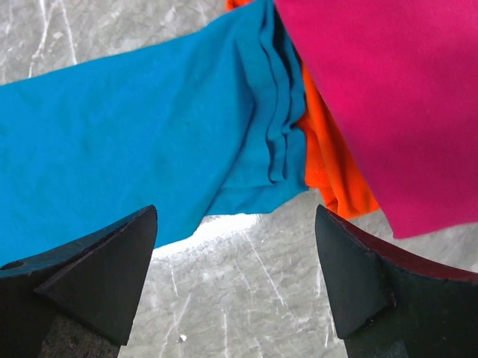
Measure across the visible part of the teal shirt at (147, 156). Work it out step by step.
True size ≈ 17.2 cm
Edges: (116, 55), (174, 242)
Size in pixels = √((174 − 116)² + (242 − 55)²) = 196 px
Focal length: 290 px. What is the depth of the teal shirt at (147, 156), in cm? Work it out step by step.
Distance = focal length × true size ÷ size in pixels = 290 × 17.2 ÷ 196 = 25.4 cm
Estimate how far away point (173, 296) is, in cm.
29.6
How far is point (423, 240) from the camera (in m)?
0.244
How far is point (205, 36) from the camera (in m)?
0.220
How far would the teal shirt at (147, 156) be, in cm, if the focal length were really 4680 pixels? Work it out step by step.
Distance = focal length × true size ÷ size in pixels = 4680 × 17.2 ÷ 196 = 410.7 cm
